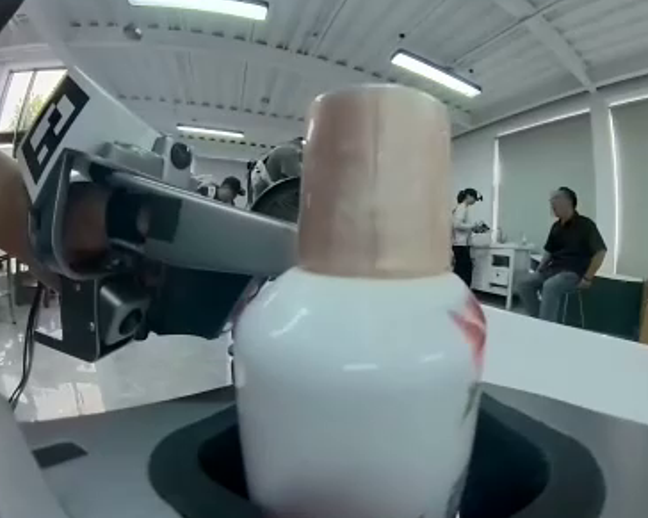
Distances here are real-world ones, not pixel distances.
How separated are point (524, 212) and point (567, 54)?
7.275 feet

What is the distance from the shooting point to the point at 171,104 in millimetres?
4219

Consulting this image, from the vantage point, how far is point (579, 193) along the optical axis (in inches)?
95.98

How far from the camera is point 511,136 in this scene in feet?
10.958

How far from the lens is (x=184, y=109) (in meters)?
4.399

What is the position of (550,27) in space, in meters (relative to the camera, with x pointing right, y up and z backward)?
(2.084, 2.279, -1.504)

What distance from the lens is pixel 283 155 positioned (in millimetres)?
2318

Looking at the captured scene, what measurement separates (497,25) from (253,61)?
2716 millimetres

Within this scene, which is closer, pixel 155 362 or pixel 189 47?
pixel 155 362

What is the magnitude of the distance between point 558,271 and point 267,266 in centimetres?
249.4

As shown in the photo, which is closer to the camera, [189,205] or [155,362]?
[189,205]

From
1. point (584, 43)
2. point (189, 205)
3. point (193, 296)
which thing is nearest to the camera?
point (189, 205)

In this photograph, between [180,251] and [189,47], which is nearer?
[180,251]

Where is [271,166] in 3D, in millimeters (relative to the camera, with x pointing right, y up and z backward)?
(-470, 800, -2285)

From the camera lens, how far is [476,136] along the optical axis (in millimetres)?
3940

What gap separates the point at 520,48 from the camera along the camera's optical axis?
1983 mm

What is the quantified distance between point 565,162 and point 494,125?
1430mm

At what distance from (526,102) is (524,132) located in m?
0.525

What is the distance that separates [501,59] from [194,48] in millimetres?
3556

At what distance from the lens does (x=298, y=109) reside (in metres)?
4.426

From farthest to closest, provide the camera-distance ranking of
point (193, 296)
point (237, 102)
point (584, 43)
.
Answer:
point (237, 102), point (584, 43), point (193, 296)

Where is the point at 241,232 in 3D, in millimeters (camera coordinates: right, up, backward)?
(-41, 13, -132)

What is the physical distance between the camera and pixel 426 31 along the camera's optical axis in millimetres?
2150
